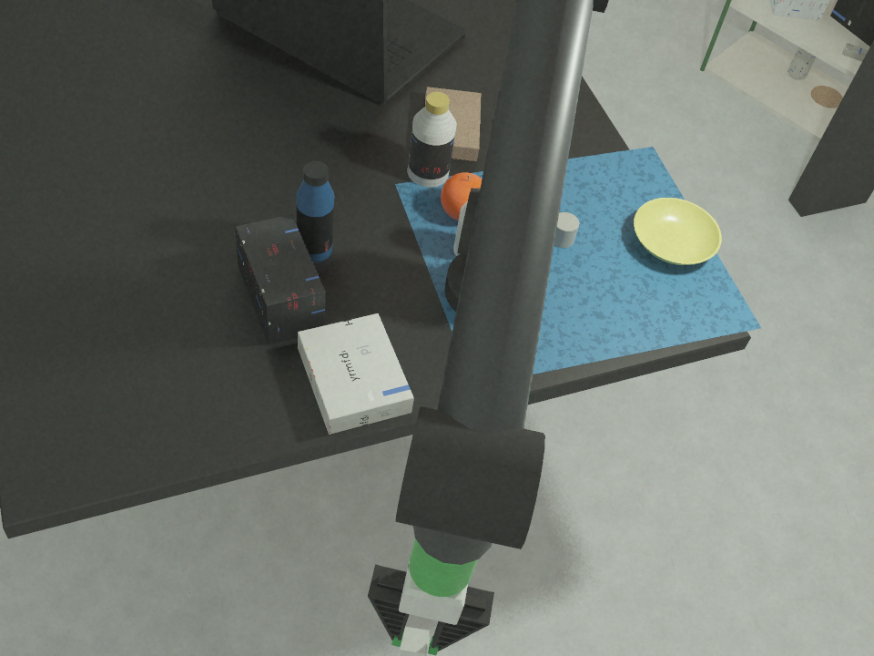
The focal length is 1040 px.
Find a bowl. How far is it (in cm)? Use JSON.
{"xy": [677, 230], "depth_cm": 143.2}
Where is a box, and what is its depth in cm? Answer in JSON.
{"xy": [279, 278], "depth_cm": 121.5}
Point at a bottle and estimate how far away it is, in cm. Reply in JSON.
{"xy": [316, 210], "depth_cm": 126.0}
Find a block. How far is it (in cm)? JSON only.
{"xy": [414, 642], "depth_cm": 92.0}
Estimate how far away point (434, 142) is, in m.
1.371
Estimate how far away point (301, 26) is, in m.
1.504
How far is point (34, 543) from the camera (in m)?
1.818
